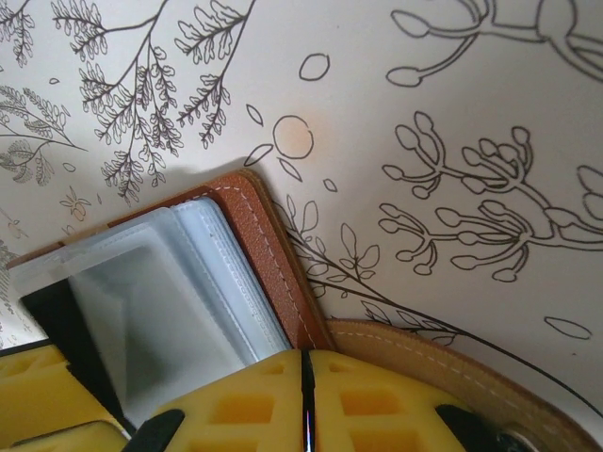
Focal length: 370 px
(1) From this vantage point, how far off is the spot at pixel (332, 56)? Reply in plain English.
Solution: The camera is 2.4 inches from the spot at pixel (332, 56).
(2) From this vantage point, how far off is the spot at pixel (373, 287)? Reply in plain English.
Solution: The camera is 3.1 inches from the spot at pixel (373, 287).
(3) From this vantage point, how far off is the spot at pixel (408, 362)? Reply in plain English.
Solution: The camera is 3.1 inches from the spot at pixel (408, 362).
